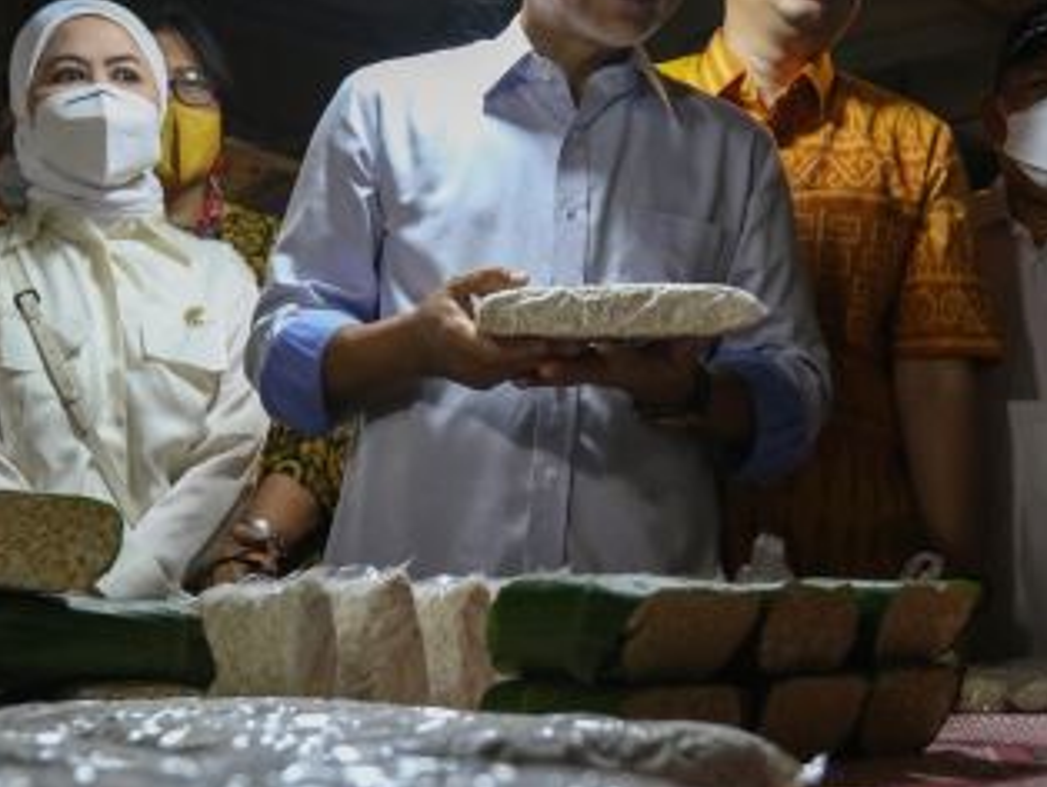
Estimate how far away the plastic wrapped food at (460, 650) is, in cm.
162.4
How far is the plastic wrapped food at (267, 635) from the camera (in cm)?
164.4
